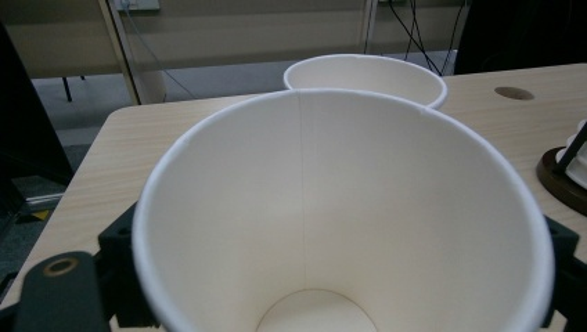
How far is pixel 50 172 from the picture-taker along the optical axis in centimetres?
107.8

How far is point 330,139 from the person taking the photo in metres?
0.113

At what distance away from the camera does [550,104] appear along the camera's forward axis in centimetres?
39.5

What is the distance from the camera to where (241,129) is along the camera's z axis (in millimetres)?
97

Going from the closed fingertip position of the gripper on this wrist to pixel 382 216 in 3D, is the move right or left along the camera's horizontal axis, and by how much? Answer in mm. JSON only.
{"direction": "right", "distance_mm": 25}

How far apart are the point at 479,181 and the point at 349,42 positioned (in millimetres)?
1671

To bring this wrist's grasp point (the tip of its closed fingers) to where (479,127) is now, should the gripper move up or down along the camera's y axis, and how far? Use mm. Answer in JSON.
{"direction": "up", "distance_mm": 52}

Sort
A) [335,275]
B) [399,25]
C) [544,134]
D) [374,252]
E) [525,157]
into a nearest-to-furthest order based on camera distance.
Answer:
[374,252], [335,275], [525,157], [544,134], [399,25]

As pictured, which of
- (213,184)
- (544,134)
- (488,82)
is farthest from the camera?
(488,82)

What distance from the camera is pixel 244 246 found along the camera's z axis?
0.377 feet

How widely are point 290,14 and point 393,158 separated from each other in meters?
1.531

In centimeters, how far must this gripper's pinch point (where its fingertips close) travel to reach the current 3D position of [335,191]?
1.6

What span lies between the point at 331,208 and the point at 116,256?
87 millimetres

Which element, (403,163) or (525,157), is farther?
(525,157)

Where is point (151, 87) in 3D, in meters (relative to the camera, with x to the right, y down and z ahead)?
(-0.748, -0.415, 1.579)

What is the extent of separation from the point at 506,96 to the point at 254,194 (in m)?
0.451

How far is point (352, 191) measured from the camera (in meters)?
0.123

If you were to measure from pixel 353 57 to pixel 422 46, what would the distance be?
169.8 centimetres

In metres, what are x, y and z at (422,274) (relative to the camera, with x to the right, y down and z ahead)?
(0.043, 0.036, 0.099)

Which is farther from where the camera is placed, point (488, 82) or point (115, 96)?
point (115, 96)

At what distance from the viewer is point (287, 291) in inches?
6.39

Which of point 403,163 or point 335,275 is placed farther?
point 335,275

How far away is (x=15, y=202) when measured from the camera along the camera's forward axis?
3.620ft

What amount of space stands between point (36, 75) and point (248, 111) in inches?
70.11

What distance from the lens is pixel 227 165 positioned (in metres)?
0.097

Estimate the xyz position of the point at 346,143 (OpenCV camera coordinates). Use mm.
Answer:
(20, -9, 112)

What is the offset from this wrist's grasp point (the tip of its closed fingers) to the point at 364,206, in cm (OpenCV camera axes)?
(2.0, 0.9, 1.0)
